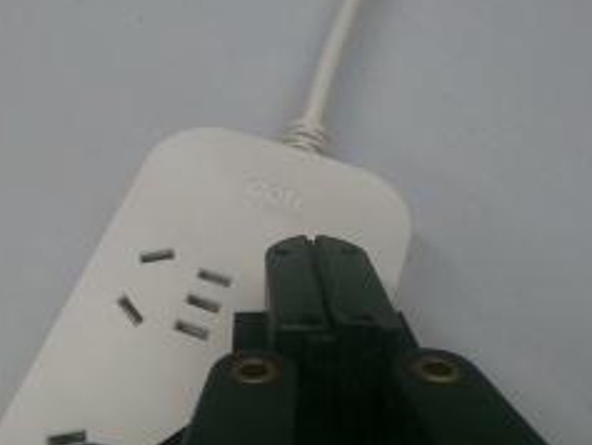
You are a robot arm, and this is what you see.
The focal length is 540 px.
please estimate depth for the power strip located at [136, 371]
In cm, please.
11.2
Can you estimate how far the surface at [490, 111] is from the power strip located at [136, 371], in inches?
5.8
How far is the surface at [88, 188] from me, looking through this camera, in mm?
168
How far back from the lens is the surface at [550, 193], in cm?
18.0
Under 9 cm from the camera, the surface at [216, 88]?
No
